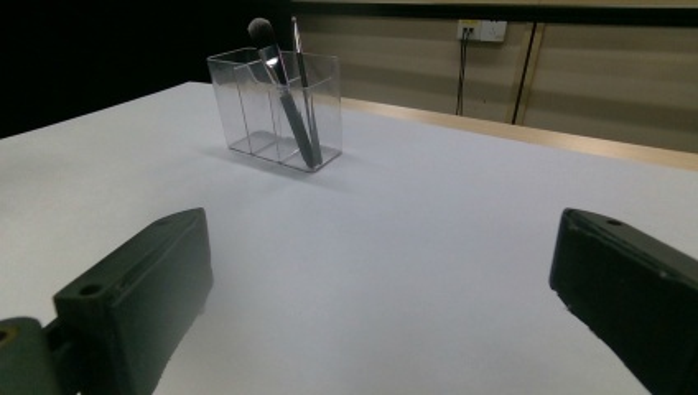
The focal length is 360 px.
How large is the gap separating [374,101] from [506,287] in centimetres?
154.4

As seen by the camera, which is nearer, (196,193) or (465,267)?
(465,267)

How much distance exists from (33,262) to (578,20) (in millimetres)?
1121

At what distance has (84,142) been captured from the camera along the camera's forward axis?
0.444 m

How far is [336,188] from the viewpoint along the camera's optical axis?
0.332 metres

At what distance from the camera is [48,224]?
300mm

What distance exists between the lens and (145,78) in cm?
94.9

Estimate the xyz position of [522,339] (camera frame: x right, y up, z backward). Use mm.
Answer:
(94, -78, -192)

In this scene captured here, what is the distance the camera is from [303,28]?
167.0 centimetres

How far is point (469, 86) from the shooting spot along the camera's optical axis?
144.4 cm

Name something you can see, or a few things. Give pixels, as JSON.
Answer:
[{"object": "clear plastic organiser", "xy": [249, 116]}]

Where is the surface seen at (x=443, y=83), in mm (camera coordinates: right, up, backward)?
(397, 473, -1485)

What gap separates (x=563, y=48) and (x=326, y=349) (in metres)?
1.429

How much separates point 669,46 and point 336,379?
4.809 feet

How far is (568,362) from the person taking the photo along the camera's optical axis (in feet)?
0.590

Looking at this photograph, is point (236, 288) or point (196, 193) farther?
point (196, 193)

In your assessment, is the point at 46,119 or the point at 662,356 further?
the point at 46,119

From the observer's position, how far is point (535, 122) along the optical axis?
140.7 cm
